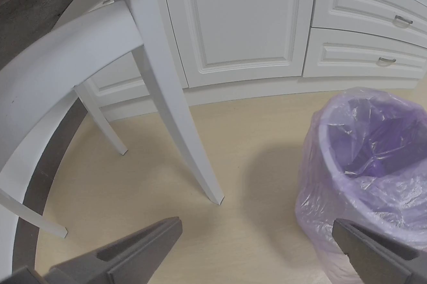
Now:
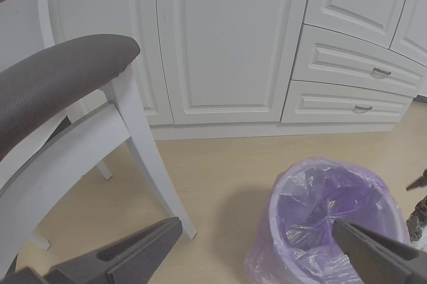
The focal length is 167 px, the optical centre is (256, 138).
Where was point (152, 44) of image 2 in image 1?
[158, 1]
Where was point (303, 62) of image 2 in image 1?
[323, 7]
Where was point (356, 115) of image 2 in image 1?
[380, 68]
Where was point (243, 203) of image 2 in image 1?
[272, 161]
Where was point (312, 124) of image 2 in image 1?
[335, 79]
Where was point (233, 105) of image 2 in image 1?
[251, 59]
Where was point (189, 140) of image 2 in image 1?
[206, 105]
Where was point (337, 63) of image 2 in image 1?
[357, 9]
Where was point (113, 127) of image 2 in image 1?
[121, 29]
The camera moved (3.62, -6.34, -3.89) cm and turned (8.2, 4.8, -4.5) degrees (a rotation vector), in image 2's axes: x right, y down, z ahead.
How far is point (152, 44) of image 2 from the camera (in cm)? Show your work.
Same point in image 1: (158, 1)
Lens distortion: too large to triangulate
Depth ≈ 37.8 cm
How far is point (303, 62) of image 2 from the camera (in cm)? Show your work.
Same point in image 1: (323, 7)
Lens distortion: too large to triangulate
Depth ≈ 50.0 cm
